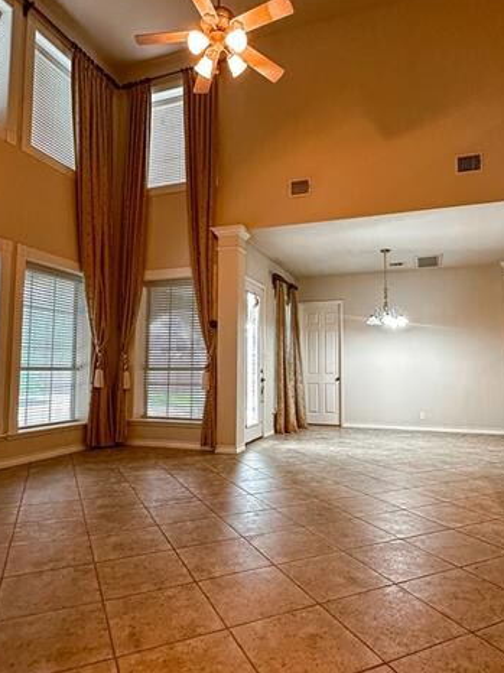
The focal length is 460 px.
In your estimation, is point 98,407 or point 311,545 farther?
point 98,407

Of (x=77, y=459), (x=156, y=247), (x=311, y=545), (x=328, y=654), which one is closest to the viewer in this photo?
(x=328, y=654)

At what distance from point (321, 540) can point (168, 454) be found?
3044 mm

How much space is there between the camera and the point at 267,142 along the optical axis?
5681 millimetres

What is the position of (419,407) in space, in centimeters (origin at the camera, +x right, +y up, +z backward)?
(292, -124, -788)

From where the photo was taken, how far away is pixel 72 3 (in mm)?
5303

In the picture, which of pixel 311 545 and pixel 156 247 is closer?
pixel 311 545

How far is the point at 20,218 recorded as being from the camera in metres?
4.84

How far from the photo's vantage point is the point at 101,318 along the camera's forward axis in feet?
18.8

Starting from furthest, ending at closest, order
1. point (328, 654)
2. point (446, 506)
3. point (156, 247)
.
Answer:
point (156, 247) → point (446, 506) → point (328, 654)

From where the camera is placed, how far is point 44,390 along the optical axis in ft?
16.9

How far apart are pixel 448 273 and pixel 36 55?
6.73m

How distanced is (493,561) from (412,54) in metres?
5.22

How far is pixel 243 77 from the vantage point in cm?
588

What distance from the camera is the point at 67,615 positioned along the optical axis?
191 centimetres

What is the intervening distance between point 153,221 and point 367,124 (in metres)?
2.93

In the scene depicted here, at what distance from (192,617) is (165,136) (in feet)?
19.3

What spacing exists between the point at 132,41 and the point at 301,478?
228 inches

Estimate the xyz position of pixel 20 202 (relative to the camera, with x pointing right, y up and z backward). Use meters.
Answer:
(-2.44, 1.41, -4.85)

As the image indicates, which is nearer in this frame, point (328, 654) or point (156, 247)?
point (328, 654)

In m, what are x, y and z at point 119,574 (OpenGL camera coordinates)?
(-0.67, -1.19, -2.29)

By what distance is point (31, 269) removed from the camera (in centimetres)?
501

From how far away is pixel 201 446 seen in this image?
5607 mm
